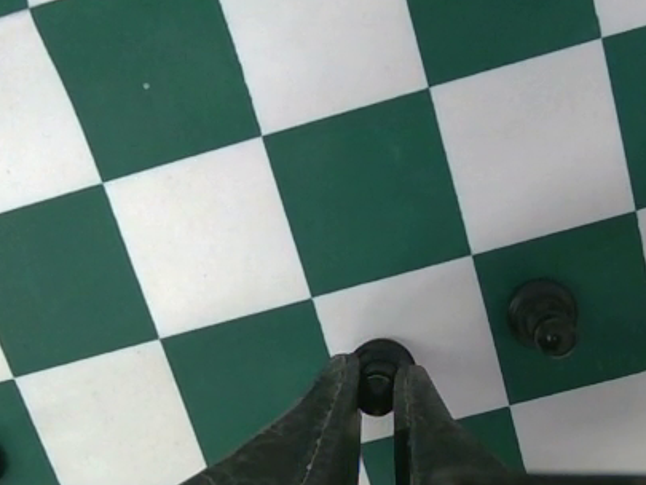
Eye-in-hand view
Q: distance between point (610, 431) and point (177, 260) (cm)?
11 cm
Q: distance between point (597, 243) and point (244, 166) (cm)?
8 cm
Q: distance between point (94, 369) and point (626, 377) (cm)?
12 cm
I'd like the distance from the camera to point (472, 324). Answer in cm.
15 cm
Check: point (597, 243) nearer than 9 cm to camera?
no
